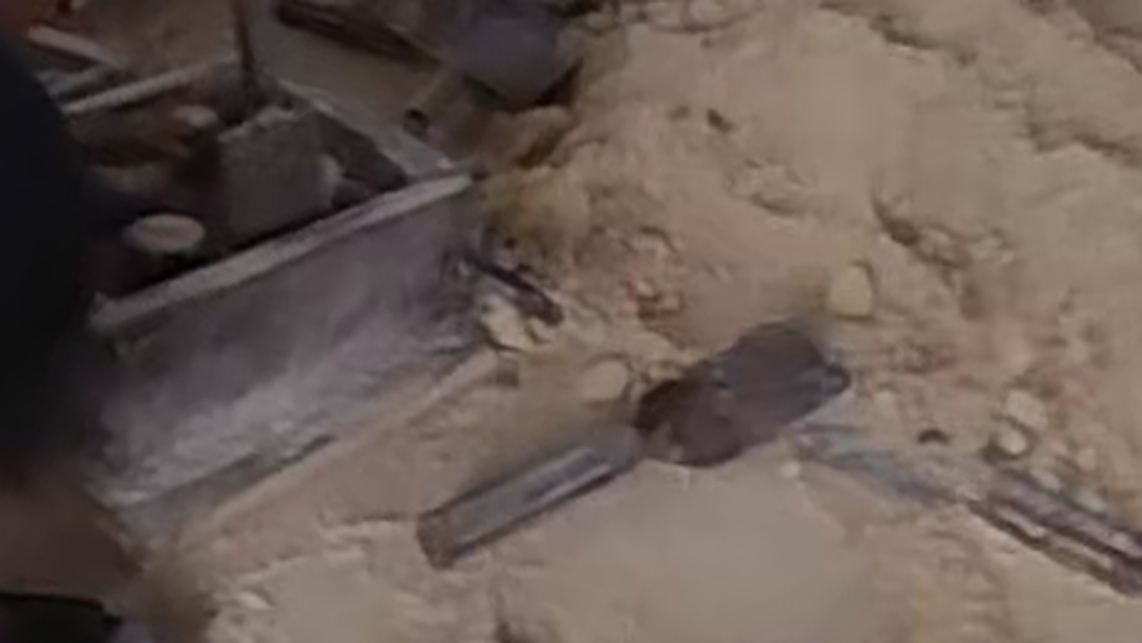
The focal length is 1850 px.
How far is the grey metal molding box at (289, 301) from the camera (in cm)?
99.5
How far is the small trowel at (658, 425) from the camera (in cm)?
99.8
